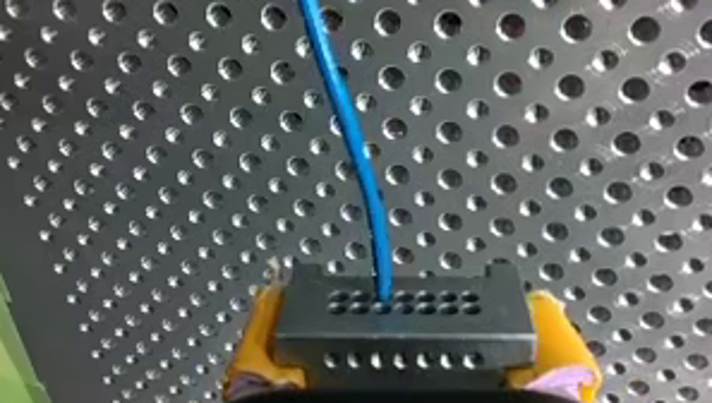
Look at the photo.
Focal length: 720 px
The spot at (104, 269) — depth? (in millimetres) 351 mm
So how far away from us is the spot at (667, 387) in this picture? (in millimetres) 303 mm
From this vantage point, how far off is the spot at (710, 296)? (in millimetres) 270 mm
From the camera, how far is the spot at (595, 17)? (in millimetres) 220 mm
What's the depth to the spot at (3, 154)? (in millimetres) 322 mm
Between the spot at (710, 296) and the spot at (595, 17), what's the distance? (in millimetres) 122 mm
